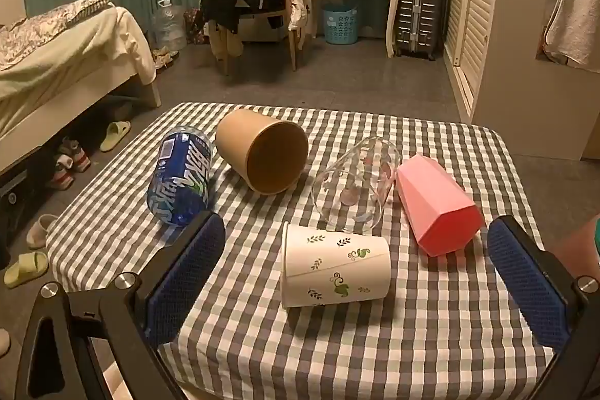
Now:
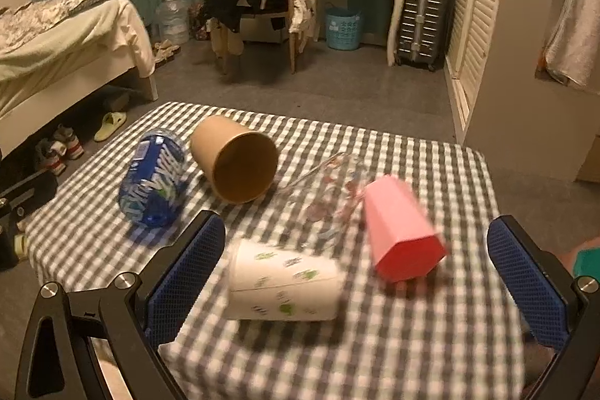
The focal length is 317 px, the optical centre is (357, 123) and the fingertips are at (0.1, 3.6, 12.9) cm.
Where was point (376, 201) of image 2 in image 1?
[412, 179]
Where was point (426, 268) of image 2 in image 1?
[466, 240]
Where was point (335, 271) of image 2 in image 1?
[386, 247]
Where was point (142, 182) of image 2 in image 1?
[174, 180]
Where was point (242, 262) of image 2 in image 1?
[294, 247]
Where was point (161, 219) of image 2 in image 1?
[191, 217]
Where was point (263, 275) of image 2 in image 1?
[317, 257]
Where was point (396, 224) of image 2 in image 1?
[436, 199]
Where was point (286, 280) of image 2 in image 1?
[341, 260]
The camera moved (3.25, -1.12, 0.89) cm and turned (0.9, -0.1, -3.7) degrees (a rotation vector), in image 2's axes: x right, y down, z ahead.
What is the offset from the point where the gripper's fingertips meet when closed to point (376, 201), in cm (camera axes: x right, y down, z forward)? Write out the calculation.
Match in image 1: (412, 179)
Lens distortion: small
With the camera's turn undone = (412, 179) rotated by (-0.9, 0.1, 3.7) degrees = (409, 188)
Shift in x = 409 - 376 = 33 px
Pixels from centre = 409 - 357 = 52 px
Depth = (focal length * move right - pixels from centre * move ahead) / shift = (317 * 3.25 - 52 * 0.89) / 33 = (1030.25 - 46.28) / 33 = 983.97 / 33 = 29.8 cm
Right of the camera: about 1.8 cm
Down from the camera: about 7.5 cm
Offset = (right, down, depth) - fingertips = (1.8, 7.5, 29.8) - (0.1, 3.6, 12.9) = (1.7, 3.9, 16.9) cm
Would closing now pinch that exact spot? no
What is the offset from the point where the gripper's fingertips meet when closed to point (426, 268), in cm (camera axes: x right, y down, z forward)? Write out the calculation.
Match in image 1: (466, 240)
Lens distortion: too large to triangulate
Depth: about 27.0 cm
Right of the camera: about 6.4 cm
Down from the camera: about 13.7 cm
Offset = (right, down, depth) - fingertips = (6.4, 13.7, 27.0) - (0.1, 3.6, 12.9) = (6.3, 10.1, 14.1) cm
Would closing now pinch that exact spot? no
